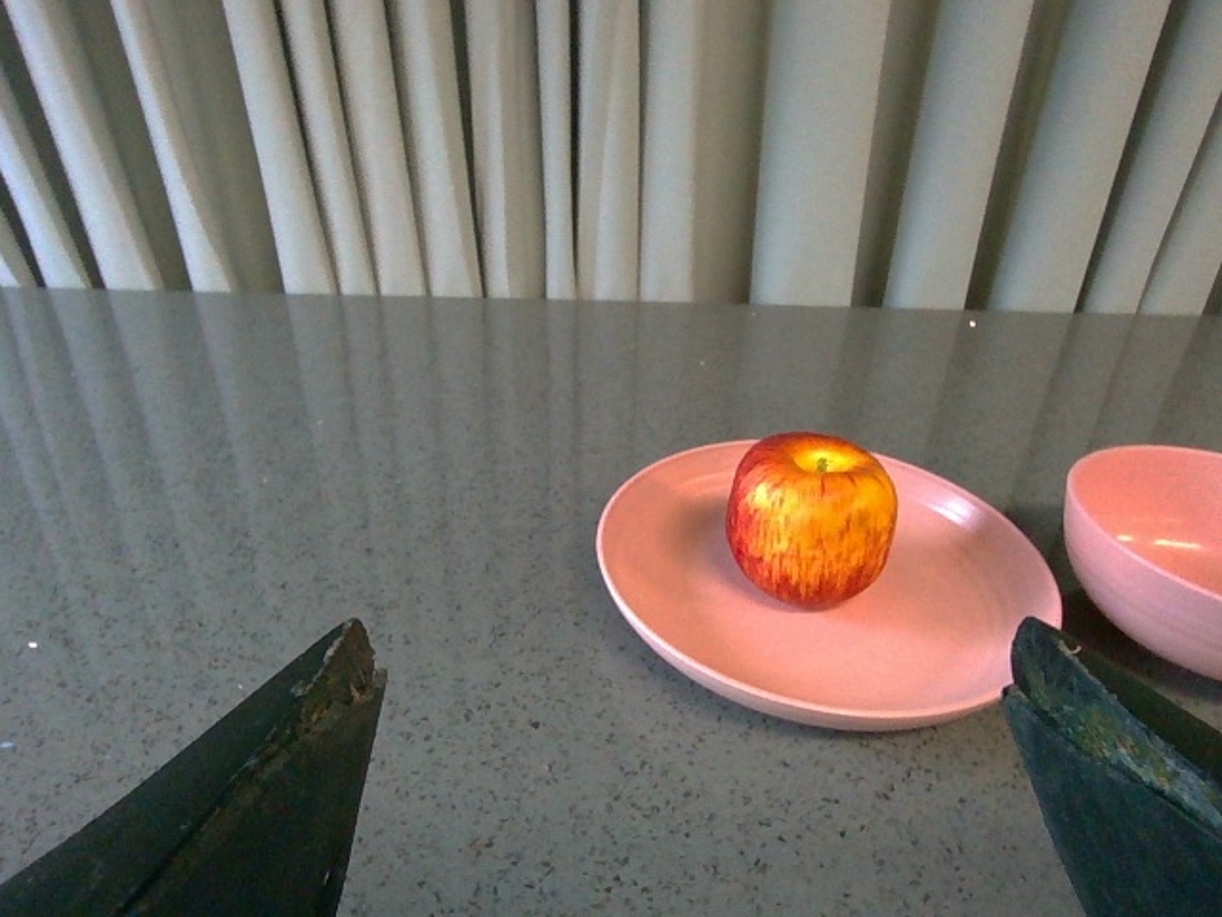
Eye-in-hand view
The real width of the apple is roughly 0.068 metres.
Along the camera's viewing axis, the apple is 0.300 metres out.
The plate is at a depth of 0.316 metres.
